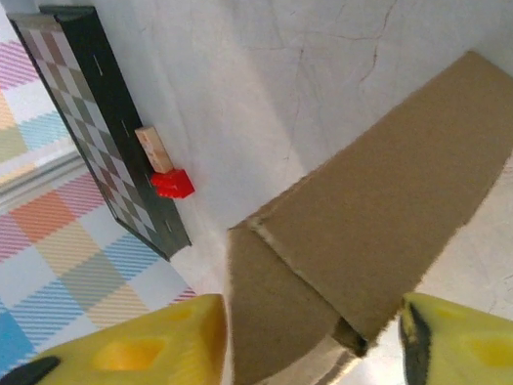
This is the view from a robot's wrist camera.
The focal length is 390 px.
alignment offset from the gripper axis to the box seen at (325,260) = right 0 centimetres, up 1 centimetre
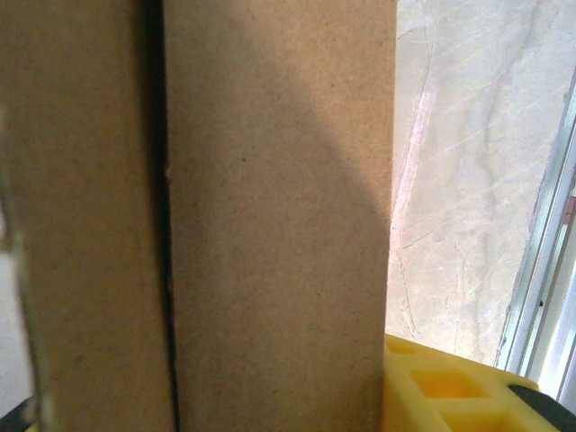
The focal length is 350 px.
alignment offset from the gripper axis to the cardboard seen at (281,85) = left 0 centimetres, up 7 centimetres
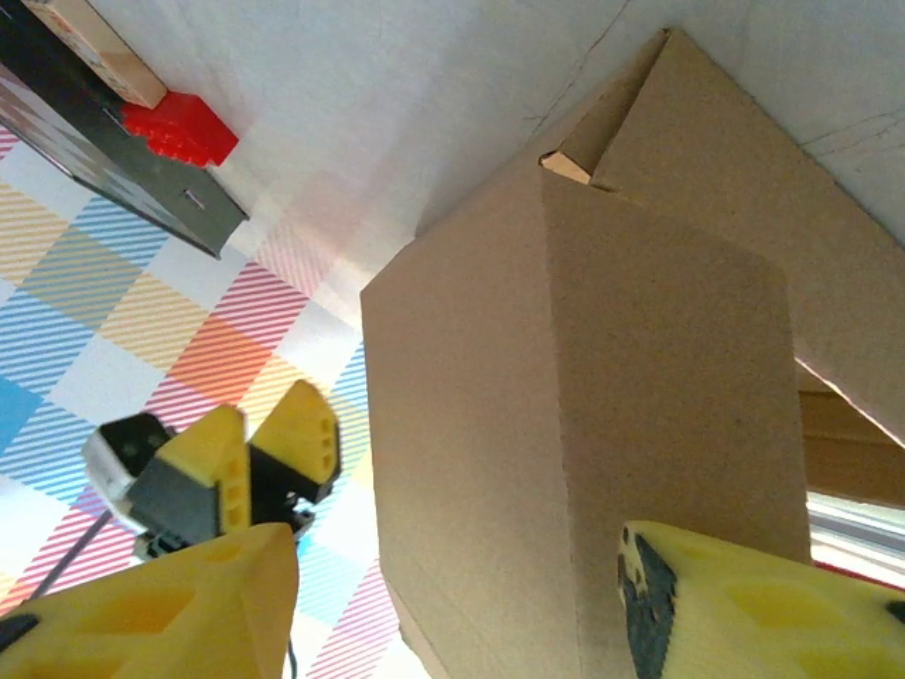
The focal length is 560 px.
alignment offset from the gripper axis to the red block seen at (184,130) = left 14 centimetres, up 4 centimetres
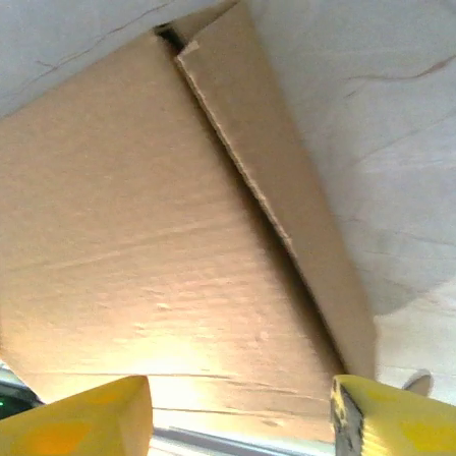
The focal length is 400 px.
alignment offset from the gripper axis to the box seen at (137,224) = left 3 centimetres, up 3 centimetres
